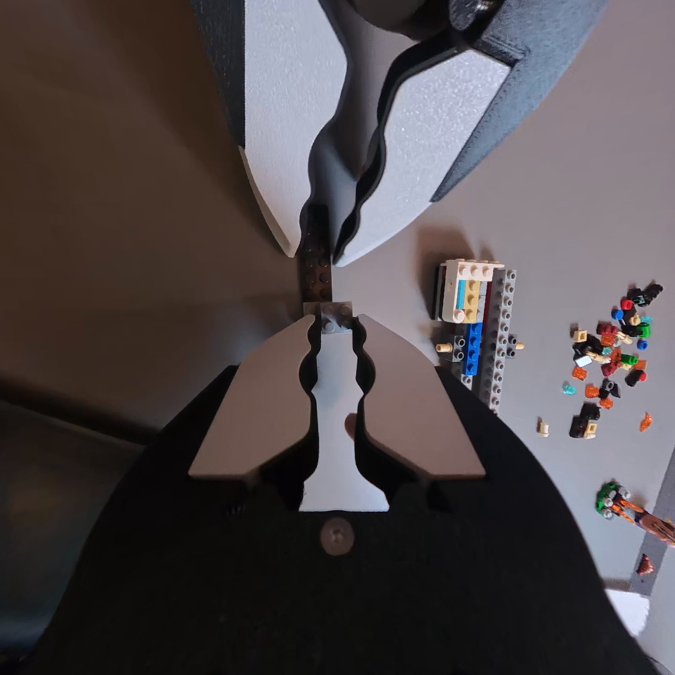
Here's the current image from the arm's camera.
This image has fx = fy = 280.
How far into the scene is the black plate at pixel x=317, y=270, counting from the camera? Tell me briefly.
Roughly 15 cm.
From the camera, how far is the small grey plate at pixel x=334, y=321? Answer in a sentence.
The small grey plate at pixel x=334, y=321 sits about 14 cm away.
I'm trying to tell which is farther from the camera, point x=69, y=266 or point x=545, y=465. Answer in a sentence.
The more distant is point x=545, y=465.
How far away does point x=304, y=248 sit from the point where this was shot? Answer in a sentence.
Point x=304, y=248 sits about 14 cm away.
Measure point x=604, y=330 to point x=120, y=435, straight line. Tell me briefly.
Around 32 cm.
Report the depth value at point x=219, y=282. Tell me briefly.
Approximately 14 cm.
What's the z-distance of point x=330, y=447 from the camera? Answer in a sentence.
I'd estimate 17 cm.
